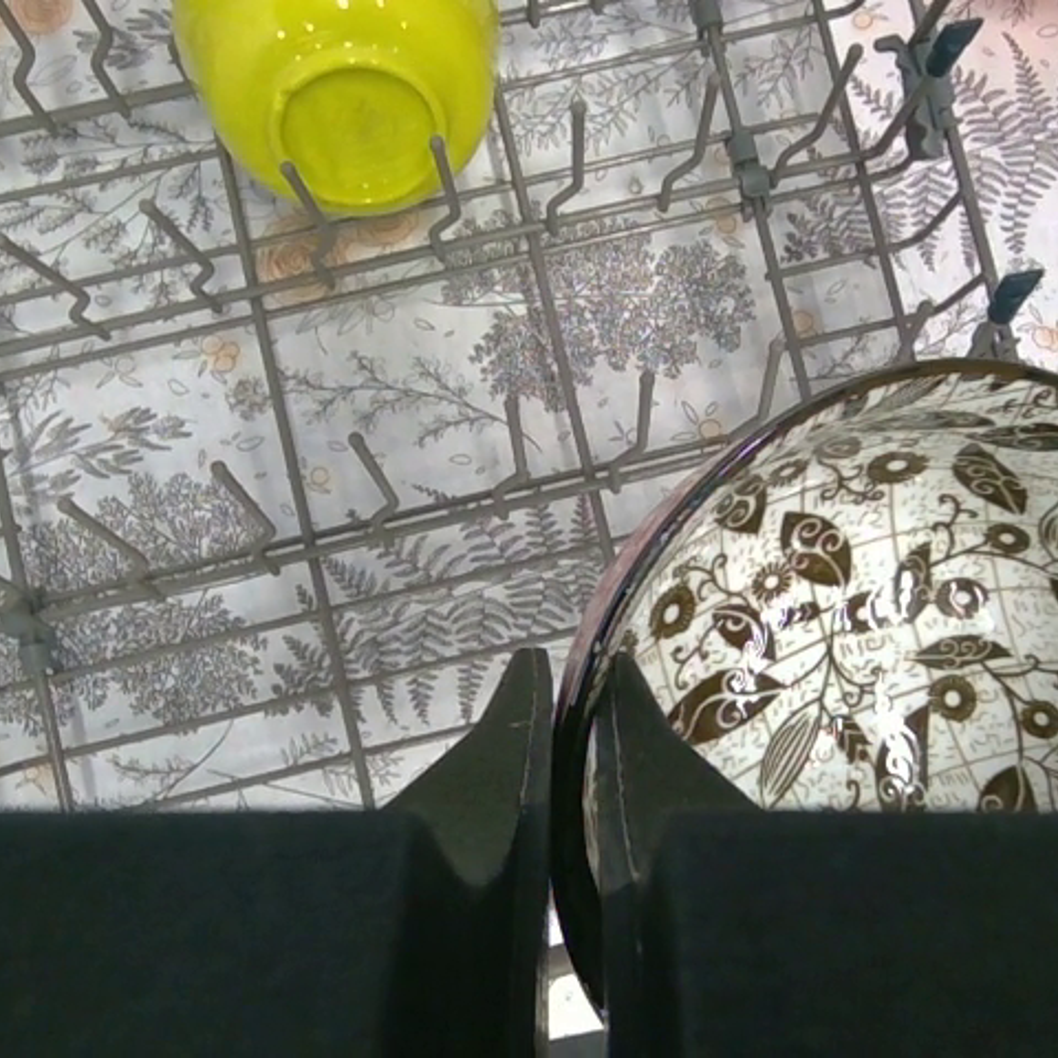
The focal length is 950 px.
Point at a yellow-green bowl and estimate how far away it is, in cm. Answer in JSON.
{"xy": [331, 78], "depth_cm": 29.6}
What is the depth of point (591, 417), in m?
0.40
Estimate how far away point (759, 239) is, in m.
0.40
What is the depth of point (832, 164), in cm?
40.2
